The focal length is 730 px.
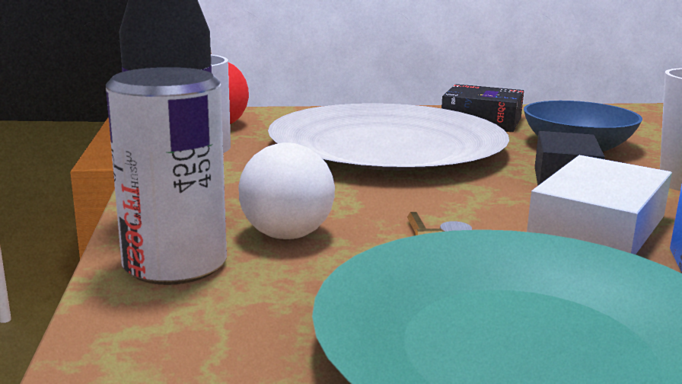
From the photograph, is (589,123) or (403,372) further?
(589,123)

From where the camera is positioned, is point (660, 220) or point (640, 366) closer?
point (640, 366)

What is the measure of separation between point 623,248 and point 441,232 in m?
0.12

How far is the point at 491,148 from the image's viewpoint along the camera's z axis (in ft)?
2.25

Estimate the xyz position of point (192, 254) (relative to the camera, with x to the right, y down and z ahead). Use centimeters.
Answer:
(-8.9, 3.8, 44.1)

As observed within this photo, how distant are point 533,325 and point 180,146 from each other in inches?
8.66

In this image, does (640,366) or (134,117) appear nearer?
(640,366)

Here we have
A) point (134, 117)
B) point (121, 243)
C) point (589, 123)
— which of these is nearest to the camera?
point (134, 117)

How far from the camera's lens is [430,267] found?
1.470ft

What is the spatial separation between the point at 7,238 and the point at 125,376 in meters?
2.19

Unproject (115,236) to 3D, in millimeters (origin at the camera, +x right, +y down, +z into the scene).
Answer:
(-158, 31, 514)

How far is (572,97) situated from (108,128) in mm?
1448

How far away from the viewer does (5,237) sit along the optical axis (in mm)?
2334

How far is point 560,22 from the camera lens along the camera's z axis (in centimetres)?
110.7

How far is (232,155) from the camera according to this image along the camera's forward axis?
699 mm

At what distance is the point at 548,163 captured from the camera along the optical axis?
610 mm

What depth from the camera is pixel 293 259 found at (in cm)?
48.4

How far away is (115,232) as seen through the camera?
1.706ft

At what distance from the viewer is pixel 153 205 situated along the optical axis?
0.42 metres

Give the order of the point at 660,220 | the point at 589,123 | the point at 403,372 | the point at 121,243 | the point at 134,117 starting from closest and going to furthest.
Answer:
the point at 403,372 → the point at 134,117 → the point at 121,243 → the point at 660,220 → the point at 589,123

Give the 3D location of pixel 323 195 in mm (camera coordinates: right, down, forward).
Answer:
(-11, 2, 490)

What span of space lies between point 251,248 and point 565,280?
0.20m

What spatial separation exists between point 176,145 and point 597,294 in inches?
10.18
